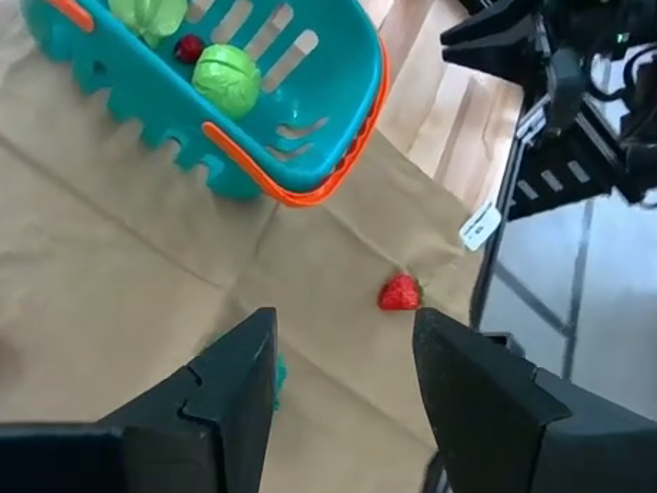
Q1. Estimate depth: the red berry at x=190, y=47. Round it.
A1. About 34 cm.

Q2. What depth would a depth sensor at the camera report for the spot at pixel x=47, y=426? Round it.
A2. About 3 cm.

Q3. What is the Euclidean distance between the spot at pixel x=514, y=360 and the red berry at x=190, y=47? Round it.
A3. About 33 cm.

Q4. Check the photo: how much farther is the spot at pixel x=423, y=143 than the spot at pixel x=27, y=436? Round it.
A4. About 46 cm.

